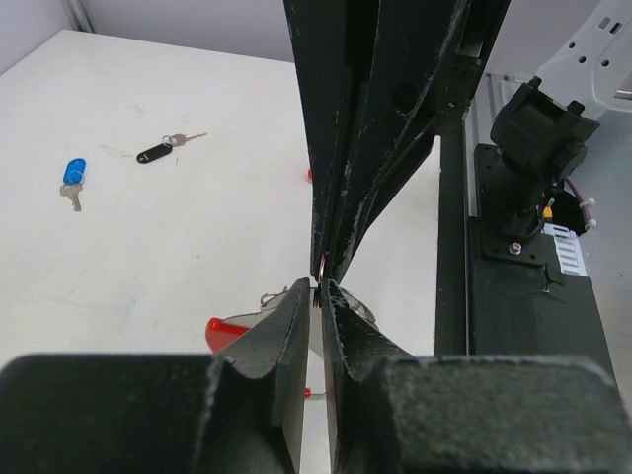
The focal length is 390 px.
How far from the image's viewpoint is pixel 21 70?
2.040ft

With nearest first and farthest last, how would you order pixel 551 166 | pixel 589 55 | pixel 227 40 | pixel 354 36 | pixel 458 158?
pixel 354 36 < pixel 589 55 < pixel 551 166 < pixel 458 158 < pixel 227 40

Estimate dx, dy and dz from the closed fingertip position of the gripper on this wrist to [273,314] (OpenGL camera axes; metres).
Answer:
(-0.011, -0.002, 0.043)

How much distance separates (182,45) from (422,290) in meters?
0.661

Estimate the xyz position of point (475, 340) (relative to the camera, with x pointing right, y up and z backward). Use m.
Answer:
(0.153, -0.094, -0.375)

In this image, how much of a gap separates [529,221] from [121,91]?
0.613 meters

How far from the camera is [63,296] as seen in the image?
384 millimetres

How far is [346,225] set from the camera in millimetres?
145

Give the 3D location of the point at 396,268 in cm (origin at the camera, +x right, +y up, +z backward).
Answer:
(8.6, -2.7, -42.4)

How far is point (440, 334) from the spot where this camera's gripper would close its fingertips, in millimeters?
274

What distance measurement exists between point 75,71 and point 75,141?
0.608 feet

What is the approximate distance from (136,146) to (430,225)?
0.401m

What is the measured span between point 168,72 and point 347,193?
2.039 feet

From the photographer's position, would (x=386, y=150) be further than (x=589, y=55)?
No

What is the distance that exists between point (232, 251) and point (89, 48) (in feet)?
1.723

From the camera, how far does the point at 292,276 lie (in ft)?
1.346

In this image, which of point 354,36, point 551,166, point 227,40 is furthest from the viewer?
point 227,40

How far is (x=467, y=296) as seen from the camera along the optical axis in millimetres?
410

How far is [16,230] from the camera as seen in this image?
17.02 inches

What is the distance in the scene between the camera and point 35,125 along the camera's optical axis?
1.780 feet

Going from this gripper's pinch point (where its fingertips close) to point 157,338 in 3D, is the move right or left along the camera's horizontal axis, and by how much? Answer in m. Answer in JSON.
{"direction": "left", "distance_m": 0.149}

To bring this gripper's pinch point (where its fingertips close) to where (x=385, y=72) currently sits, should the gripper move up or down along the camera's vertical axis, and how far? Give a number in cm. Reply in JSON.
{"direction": "up", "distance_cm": 6.7}

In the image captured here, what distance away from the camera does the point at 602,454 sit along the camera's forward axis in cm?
2.9

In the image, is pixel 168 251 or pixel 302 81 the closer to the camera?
pixel 302 81

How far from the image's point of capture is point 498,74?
67.3 centimetres

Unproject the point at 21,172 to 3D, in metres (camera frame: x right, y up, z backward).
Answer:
(-0.378, 0.090, -0.487)
